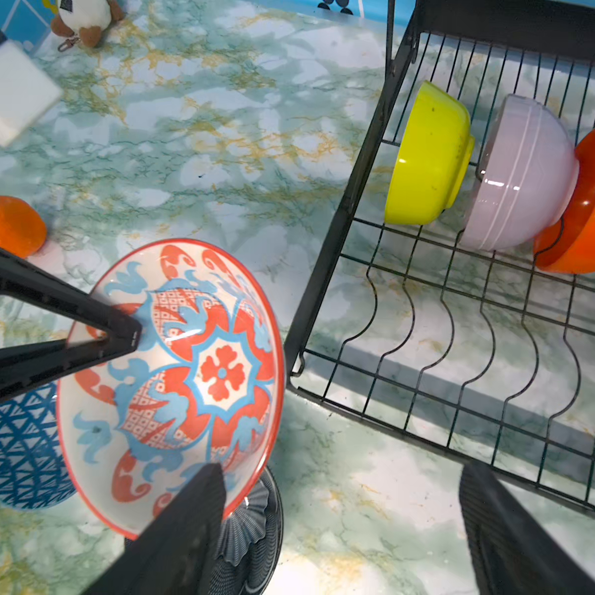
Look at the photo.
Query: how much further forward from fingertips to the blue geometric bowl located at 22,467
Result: Approx. 12.3 cm.
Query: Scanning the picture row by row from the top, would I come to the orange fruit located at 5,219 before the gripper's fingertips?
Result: Yes.
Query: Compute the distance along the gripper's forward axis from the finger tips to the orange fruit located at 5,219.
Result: Approx. 26.3 cm.
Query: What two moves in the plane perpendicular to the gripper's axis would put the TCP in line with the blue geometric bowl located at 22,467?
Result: 26.3 cm left; 16.0 cm down.
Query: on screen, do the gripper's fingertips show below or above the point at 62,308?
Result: Below.
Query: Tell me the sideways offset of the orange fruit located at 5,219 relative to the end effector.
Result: 33.3 cm left.
